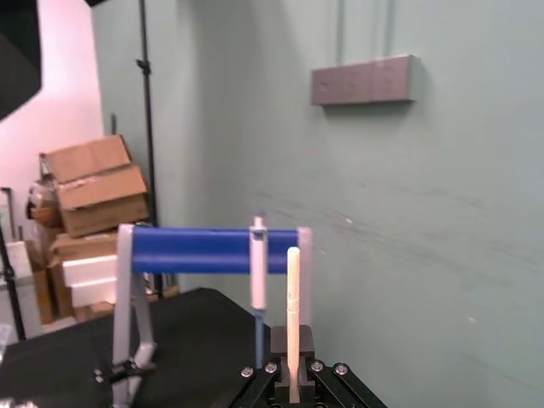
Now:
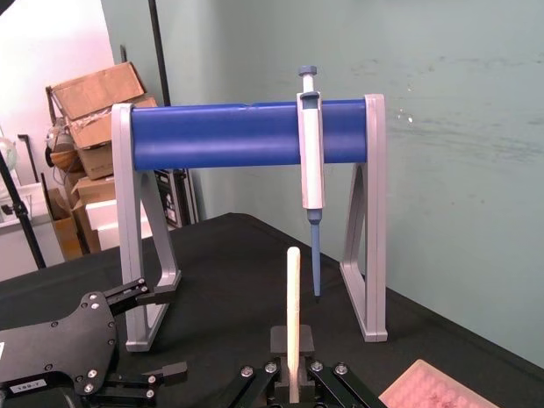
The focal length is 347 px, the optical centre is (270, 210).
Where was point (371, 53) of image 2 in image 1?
[320, 165]
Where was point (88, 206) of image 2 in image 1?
[65, 264]
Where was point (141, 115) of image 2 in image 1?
[141, 233]
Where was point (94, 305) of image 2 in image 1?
[98, 379]
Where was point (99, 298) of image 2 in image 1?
[103, 373]
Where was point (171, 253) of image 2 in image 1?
[150, 328]
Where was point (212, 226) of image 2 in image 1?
[185, 301]
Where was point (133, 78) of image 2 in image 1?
[122, 149]
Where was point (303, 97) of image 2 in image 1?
[253, 232]
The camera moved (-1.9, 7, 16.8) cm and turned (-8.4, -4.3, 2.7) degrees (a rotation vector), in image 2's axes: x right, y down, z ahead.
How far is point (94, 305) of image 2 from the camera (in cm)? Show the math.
Match in image 1: (98, 379)
Lens distortion: small
Corrected for the turn = (98, 379) rotated by (8.4, 4.3, -2.7) degrees = (144, 322)
Disparity in x = 144 - 94 = 50 px
Pixels from centre = 144 - 270 = -126 px
Depth = (focal length * move right - pixels from centre * move ahead) / disparity = (347 * (-1.9) - (-126) * 16.8) / 50 = (-659.3 - (-2116.8)) / 50 = 1457.5 / 50 = 29.1 cm
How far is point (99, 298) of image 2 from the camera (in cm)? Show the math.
Match in image 1: (103, 373)
Lens distortion: small
Corrected for the turn = (103, 373) rotated by (8.4, 4.3, -2.7) degrees = (148, 317)
Disparity in x = 148 - 99 = 49 px
Pixels from centre = 148 - 270 = -122 px
Depth = (focal length * move right - pixels from centre * move ahead) / disparity = (347 * (-1.9) - (-122) * 16.8) / 49 = (-659.3 - (-2049.6)) / 49 = 1390.3 / 49 = 28.4 cm
